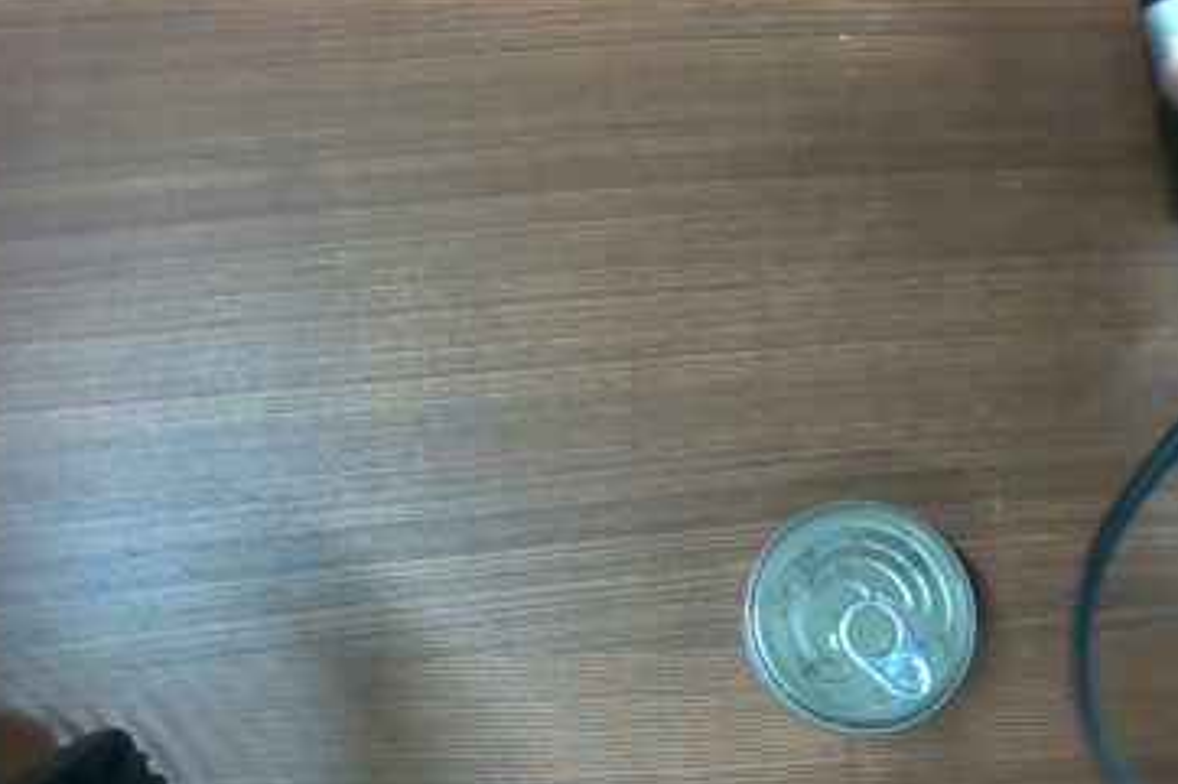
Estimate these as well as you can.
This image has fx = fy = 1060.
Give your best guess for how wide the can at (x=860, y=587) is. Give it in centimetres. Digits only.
7.5
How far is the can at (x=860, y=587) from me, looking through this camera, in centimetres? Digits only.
34.8
